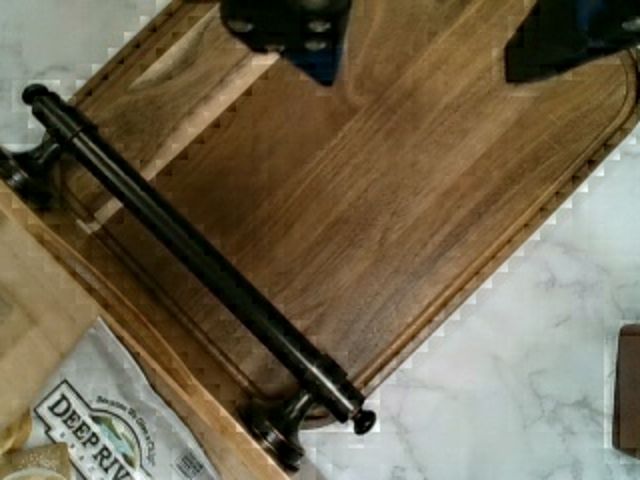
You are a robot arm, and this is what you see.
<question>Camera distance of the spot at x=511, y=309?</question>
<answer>about 45.0 cm</answer>
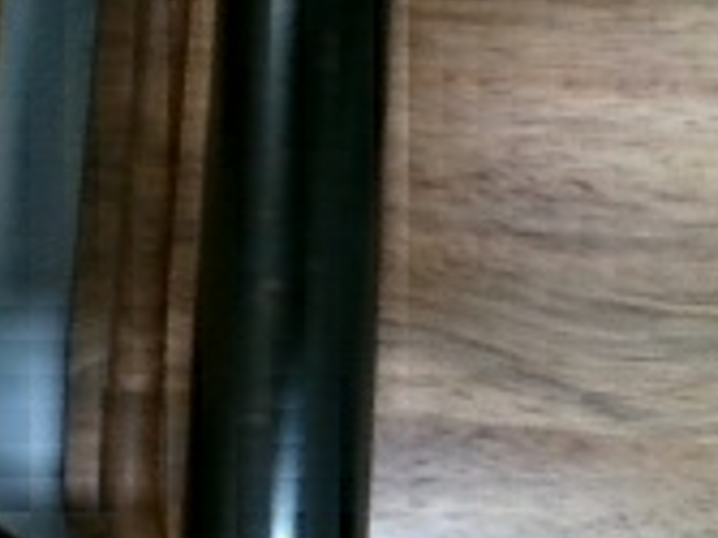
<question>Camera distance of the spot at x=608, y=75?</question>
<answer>about 22.6 cm</answer>
